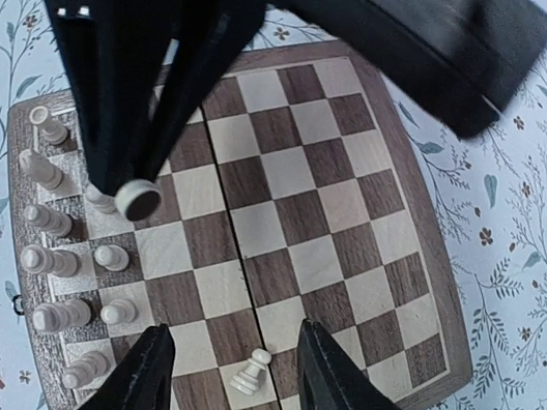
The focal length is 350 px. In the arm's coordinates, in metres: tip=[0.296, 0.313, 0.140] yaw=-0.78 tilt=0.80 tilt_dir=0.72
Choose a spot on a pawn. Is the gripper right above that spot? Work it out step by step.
Pawn: at (253, 371)
Going straight down, the gripper lands at: (220, 312)
Offset right in the image ≈ 0.019 m
Offset up in the image ≈ -0.038 m
Image right, in the arm's axes = (cos(yaw), sin(yaw)) = (cos(-0.78), sin(-0.78)) = (0.711, -0.703)
Image up, in the arm's axes = (-sin(yaw), cos(yaw)) = (0.703, 0.711)
Move = offset right × image right + offset up × image up = 0.019 × (0.711, -0.703) + (-0.038) × (0.703, 0.711) = (-0.013, -0.040) m
Target = tip + move = (0.296, 0.313) + (-0.013, -0.040) = (0.283, 0.273) m
Length of the move = √((-0.013)² + (-0.040)²) = 0.042 m
Lined up (within 0.02 m)? 0.042 ≥ 0.02, so no
